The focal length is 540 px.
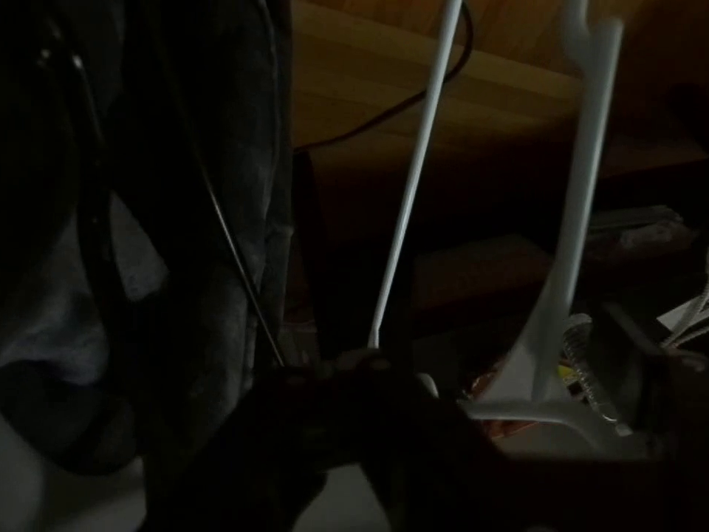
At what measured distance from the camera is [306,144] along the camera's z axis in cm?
101.0

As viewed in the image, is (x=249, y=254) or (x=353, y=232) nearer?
(x=249, y=254)

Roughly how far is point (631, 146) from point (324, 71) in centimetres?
75.2

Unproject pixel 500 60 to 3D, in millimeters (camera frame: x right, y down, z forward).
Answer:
(261, -368, 951)

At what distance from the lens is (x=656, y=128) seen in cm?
116.6

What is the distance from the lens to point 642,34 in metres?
0.967

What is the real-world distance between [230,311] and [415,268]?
0.718 m

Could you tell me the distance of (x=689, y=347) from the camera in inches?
42.53

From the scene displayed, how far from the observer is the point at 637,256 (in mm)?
894

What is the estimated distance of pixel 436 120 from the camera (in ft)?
3.364

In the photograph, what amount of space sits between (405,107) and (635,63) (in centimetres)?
46.6

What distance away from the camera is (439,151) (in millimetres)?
1092

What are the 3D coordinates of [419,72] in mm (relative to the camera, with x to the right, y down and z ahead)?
(114, -337, 935)

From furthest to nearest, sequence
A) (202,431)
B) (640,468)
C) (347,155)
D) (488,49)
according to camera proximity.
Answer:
1. (347,155)
2. (488,49)
3. (202,431)
4. (640,468)

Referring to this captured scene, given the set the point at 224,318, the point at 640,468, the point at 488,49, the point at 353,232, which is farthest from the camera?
the point at 353,232

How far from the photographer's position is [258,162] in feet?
1.248

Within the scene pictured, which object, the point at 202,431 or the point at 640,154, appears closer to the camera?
the point at 202,431

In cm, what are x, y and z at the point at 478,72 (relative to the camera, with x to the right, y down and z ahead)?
(22.4, -35.0, 96.1)

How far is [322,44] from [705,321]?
2.836 feet

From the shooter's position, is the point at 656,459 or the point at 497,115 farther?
the point at 497,115

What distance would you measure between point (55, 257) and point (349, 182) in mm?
956

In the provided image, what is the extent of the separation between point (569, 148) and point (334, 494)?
939 millimetres

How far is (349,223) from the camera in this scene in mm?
1200
